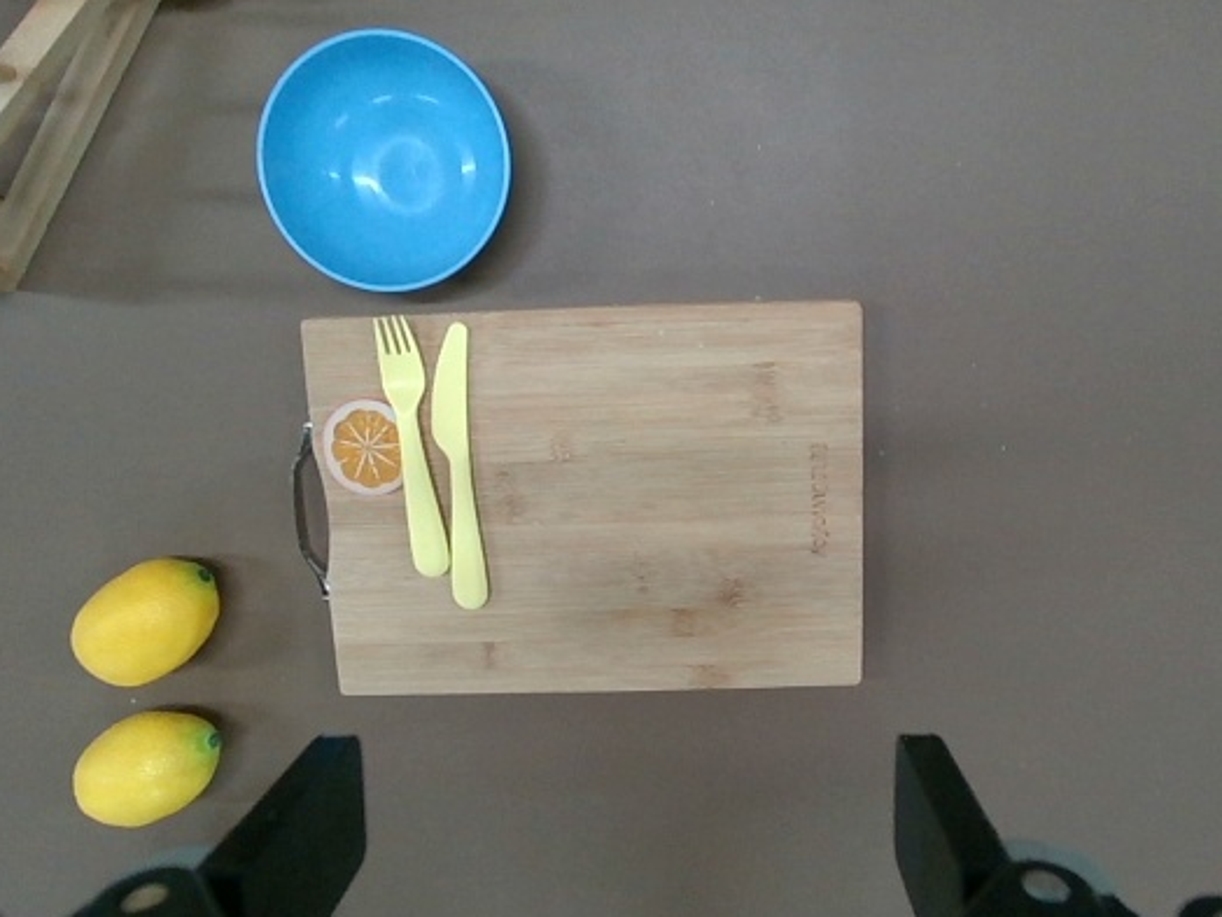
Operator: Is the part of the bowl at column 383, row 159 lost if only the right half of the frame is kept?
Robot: yes
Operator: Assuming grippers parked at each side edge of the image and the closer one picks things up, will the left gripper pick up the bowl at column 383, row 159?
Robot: yes
